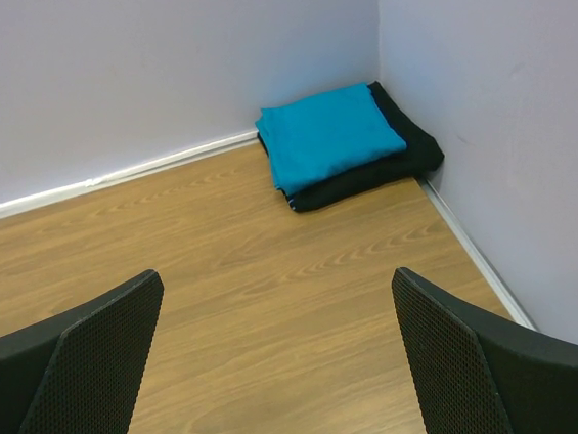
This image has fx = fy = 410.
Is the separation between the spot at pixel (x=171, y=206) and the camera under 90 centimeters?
yep
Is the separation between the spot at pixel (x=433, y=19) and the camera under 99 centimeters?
yep
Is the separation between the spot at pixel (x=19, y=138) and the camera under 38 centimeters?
nope
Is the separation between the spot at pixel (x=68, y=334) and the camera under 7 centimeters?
nope
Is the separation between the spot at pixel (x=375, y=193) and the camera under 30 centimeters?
nope
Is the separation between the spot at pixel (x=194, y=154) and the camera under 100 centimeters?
yep
